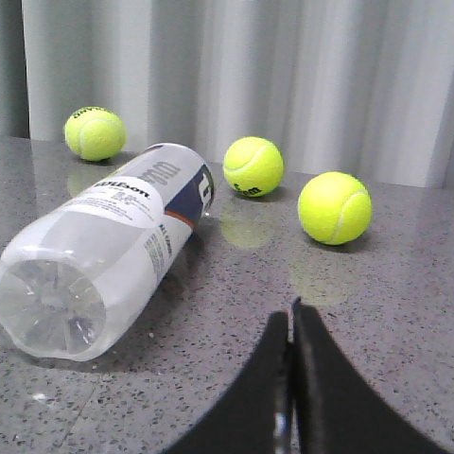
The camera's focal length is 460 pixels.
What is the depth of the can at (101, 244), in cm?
25.2
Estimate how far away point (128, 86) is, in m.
0.63
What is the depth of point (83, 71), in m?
0.65
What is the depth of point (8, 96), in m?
0.65
